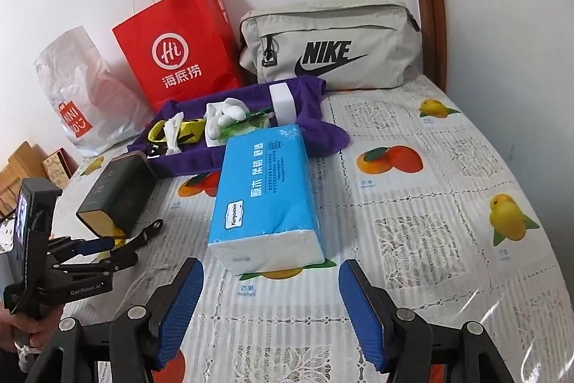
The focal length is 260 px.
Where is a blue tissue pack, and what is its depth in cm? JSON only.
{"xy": [265, 225], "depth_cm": 19.5}
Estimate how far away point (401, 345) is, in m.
0.061
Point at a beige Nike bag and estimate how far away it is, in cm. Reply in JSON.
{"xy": [363, 44], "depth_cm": 37.8}
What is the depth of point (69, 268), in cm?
19.1
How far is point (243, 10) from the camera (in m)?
0.481
